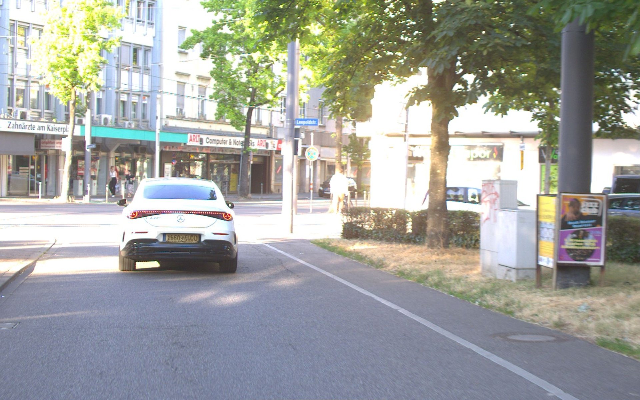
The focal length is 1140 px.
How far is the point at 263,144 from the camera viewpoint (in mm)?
79109

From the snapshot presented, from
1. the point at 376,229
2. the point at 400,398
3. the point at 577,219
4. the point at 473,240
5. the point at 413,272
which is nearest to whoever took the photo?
the point at 400,398

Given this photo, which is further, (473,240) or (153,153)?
(153,153)

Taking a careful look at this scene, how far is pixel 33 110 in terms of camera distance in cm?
5957

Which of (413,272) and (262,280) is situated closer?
(262,280)

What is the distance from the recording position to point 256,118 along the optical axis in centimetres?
7359

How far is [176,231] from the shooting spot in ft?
53.6

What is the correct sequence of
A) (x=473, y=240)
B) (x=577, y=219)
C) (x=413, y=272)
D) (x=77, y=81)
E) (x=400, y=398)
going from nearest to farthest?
(x=400, y=398)
(x=577, y=219)
(x=413, y=272)
(x=473, y=240)
(x=77, y=81)

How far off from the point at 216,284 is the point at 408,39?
8134 millimetres

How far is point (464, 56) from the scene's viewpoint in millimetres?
19226

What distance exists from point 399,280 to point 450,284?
3.59ft

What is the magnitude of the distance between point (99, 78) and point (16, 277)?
42.6 meters

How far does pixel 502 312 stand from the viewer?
13.0 meters

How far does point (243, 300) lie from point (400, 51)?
9.20 meters

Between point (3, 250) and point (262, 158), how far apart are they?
2050 inches

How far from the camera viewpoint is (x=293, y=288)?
50.7 ft

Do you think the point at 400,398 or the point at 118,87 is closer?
the point at 400,398

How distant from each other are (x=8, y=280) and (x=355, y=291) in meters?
4.59

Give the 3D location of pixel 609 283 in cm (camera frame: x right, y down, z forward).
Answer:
(359, 107, 1403)

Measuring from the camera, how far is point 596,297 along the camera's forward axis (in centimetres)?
1303

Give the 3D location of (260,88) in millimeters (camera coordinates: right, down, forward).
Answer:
(-3692, -6830, 73409)

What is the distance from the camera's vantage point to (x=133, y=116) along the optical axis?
230 feet

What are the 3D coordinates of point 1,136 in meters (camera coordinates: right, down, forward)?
(-15.40, -2.87, 55.55)
